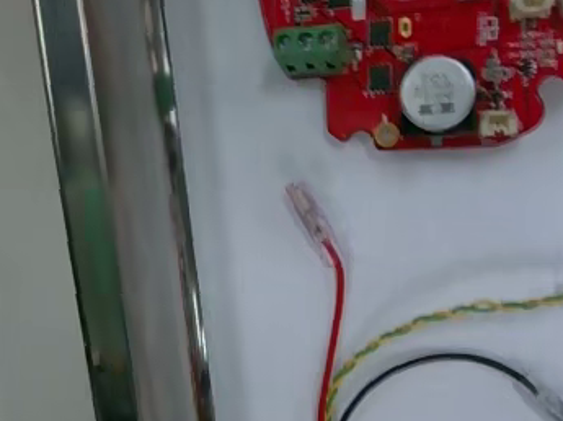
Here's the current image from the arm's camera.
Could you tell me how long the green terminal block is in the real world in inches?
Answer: Approx. 0.7 in
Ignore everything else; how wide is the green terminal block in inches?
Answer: Approx. 0.5 in
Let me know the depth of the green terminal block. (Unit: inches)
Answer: Approx. 6.0 in
